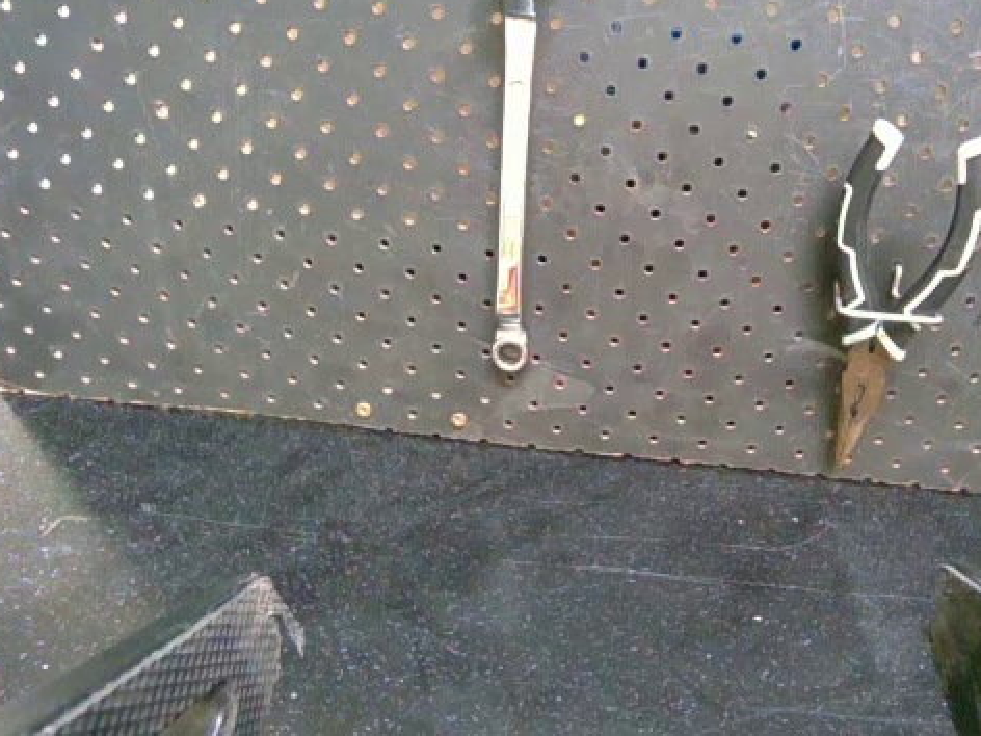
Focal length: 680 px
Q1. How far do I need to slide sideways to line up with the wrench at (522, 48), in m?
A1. To line the gripper up with the wrench at (522, 48), it needs to move 0.044 meters to the left.

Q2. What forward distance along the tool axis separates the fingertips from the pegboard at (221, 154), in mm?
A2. The forward distance from the fingertips along the gripper's axis to the pegboard at (221, 154) is 247 millimeters.

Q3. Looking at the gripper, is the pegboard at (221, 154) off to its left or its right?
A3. The side of the gripper that the pegboard at (221, 154) is on is the left.

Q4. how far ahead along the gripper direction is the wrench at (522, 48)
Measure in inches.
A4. Along where the gripper points, the separation between its tips and the wrench at (522, 48) is 9.7 inches.

